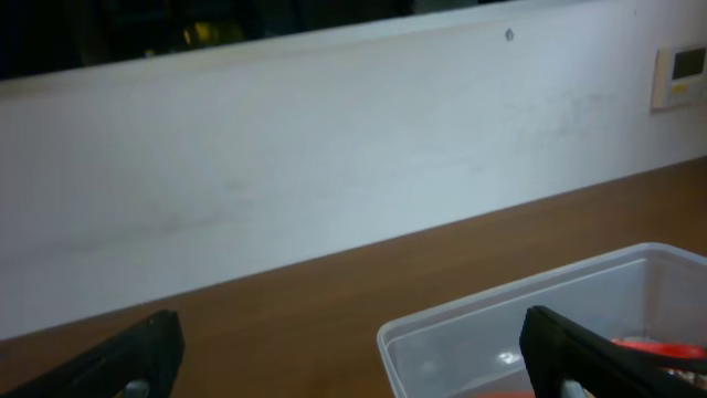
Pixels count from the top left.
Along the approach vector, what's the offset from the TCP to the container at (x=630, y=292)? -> Still 0.224 metres.
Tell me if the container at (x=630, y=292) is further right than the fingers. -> Yes
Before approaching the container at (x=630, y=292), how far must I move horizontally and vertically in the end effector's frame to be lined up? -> You'd move 0.291 metres right and 0.181 metres down.
